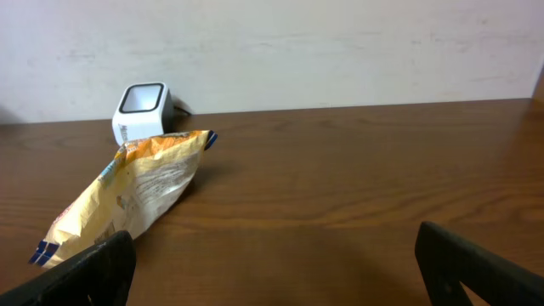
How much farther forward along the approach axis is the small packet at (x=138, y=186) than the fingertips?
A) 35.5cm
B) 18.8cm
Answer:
B
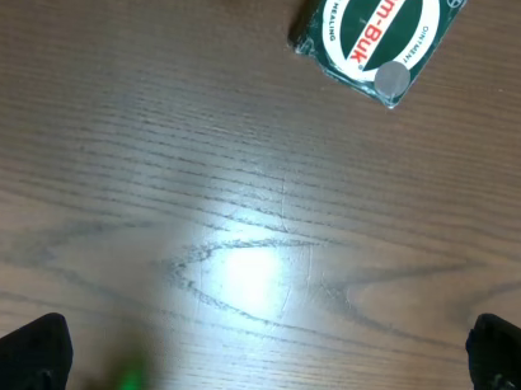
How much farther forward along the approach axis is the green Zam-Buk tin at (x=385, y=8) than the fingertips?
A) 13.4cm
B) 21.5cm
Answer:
A
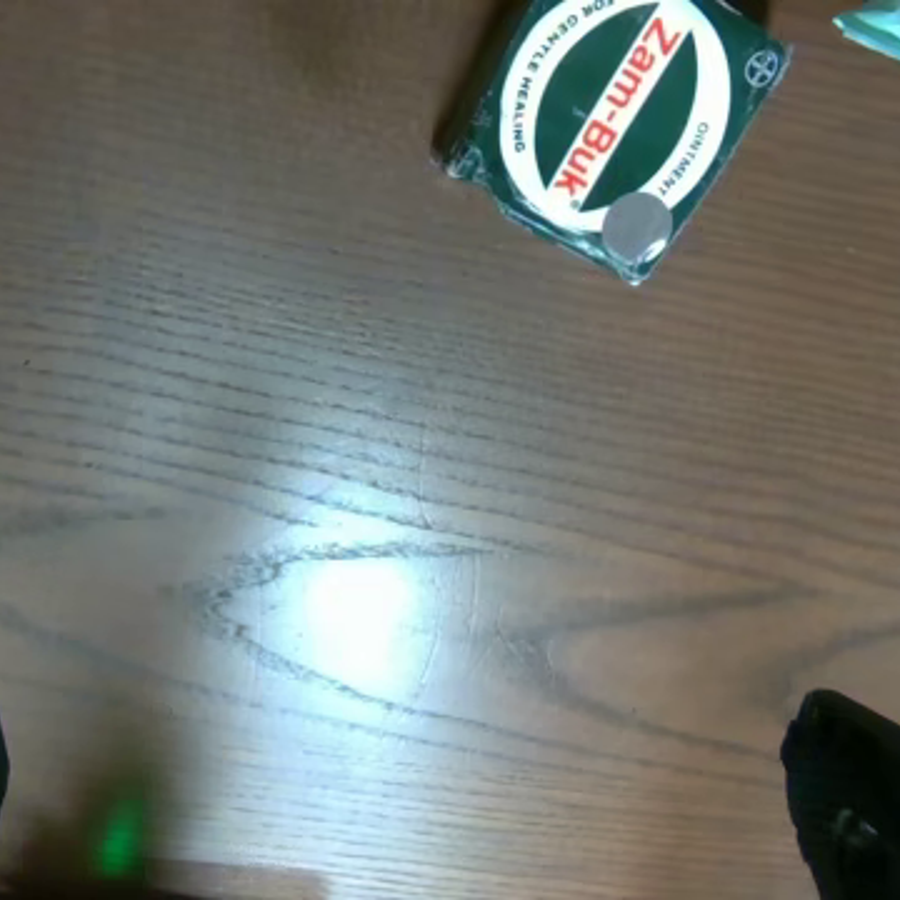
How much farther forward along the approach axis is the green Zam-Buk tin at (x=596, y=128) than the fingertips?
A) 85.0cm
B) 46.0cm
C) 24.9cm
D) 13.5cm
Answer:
D
